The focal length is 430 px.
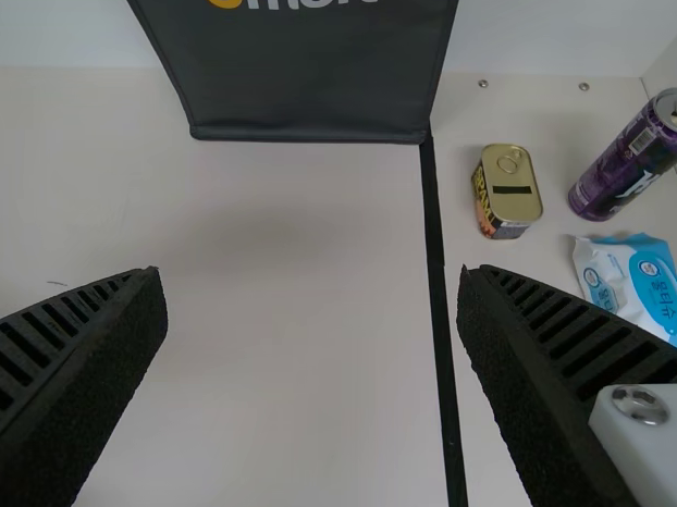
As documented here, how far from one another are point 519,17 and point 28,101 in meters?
0.643

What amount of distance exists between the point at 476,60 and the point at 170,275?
0.483 meters

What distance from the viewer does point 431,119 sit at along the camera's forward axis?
1.832ft

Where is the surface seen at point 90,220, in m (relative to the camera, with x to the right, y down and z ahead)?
(-0.286, -0.038, 0.492)

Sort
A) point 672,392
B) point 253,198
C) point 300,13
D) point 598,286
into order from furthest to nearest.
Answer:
1. point 253,198
2. point 598,286
3. point 300,13
4. point 672,392

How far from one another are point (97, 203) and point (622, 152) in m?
0.569

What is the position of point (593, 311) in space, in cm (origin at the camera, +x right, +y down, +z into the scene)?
(5.1, 1.2, 8.5)

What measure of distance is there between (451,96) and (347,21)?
0.230 m

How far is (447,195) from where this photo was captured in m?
0.510

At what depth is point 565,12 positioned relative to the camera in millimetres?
510

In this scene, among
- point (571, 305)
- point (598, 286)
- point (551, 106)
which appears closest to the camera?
point (571, 305)

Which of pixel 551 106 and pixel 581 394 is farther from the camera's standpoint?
pixel 551 106

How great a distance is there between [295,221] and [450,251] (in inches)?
7.03

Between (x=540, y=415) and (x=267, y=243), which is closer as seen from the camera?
(x=540, y=415)

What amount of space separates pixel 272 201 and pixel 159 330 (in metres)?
0.402

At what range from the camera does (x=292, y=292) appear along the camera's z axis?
45.8 centimetres

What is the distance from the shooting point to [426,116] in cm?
51.1

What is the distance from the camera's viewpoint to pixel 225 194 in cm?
50.8

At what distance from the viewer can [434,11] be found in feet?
1.270

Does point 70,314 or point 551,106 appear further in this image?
point 551,106

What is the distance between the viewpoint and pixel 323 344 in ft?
1.427

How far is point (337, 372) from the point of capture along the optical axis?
0.424 meters

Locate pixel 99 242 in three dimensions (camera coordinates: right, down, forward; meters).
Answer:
(-0.269, -0.013, 0.481)
